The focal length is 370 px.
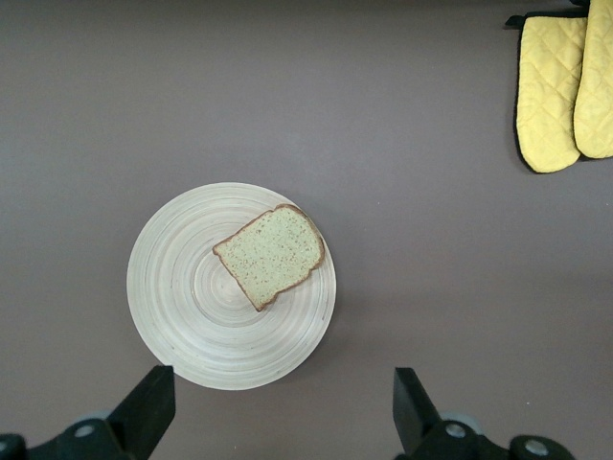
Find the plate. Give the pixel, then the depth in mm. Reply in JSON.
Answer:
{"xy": [182, 308], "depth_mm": 557}

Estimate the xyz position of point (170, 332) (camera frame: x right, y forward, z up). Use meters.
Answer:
(-0.208, 0.551, -0.146)

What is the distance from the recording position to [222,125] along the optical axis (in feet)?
1.823

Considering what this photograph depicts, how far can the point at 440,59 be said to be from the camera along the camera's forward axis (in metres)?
0.545

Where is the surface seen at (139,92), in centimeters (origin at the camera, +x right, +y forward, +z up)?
(-25.6, 55.4, 21.3)

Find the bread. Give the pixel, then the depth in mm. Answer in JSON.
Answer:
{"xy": [270, 256], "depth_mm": 523}

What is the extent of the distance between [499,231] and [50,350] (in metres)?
0.714

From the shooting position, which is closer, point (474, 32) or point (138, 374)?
point (474, 32)

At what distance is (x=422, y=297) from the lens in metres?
0.560

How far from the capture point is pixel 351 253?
0.562 metres

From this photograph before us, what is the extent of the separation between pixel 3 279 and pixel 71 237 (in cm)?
12.6

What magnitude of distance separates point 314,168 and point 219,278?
21.9 cm

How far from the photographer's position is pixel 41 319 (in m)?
0.573

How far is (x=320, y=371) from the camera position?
572mm

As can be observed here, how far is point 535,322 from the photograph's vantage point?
1.816 feet

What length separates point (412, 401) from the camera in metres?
0.122

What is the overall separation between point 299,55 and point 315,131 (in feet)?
0.379
